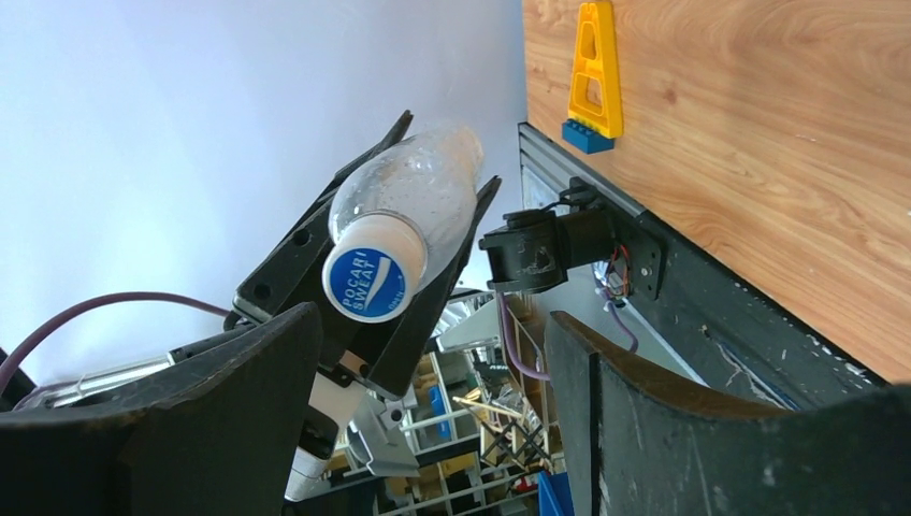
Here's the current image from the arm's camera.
hand lined up w/ the white cap to within 2 inches? Reply YES or NO.
Answer: YES
